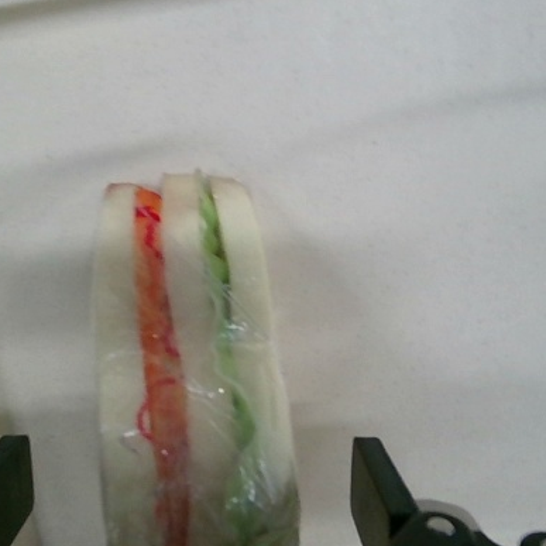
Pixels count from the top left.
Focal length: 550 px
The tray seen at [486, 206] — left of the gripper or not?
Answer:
no
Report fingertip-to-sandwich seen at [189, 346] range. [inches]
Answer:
1.6
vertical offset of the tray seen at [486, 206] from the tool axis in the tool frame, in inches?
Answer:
2.7 up
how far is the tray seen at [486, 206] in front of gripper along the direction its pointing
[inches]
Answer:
1.2
